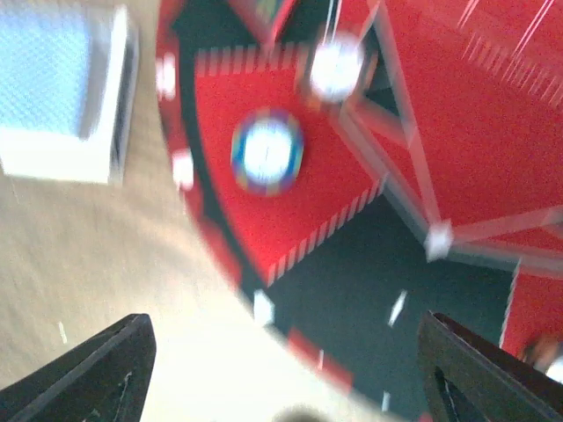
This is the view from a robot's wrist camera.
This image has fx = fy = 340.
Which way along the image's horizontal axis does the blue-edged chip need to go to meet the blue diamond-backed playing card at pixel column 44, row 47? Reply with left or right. left
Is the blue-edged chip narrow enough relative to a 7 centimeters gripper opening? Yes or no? yes
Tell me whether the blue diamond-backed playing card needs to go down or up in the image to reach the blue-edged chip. down
